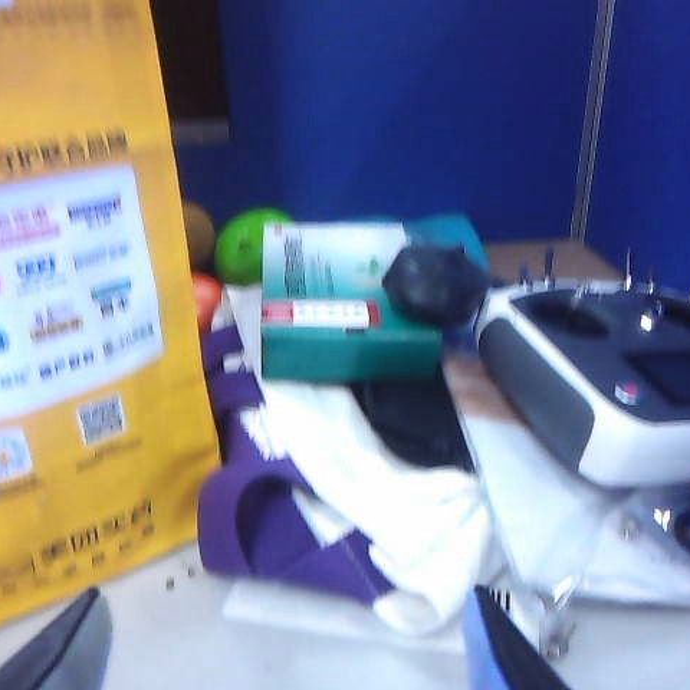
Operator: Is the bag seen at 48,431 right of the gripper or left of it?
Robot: left
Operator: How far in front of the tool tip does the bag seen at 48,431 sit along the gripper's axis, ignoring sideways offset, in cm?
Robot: 15.1
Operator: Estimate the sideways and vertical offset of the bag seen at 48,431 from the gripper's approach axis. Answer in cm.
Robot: left 12.1 / down 9.5
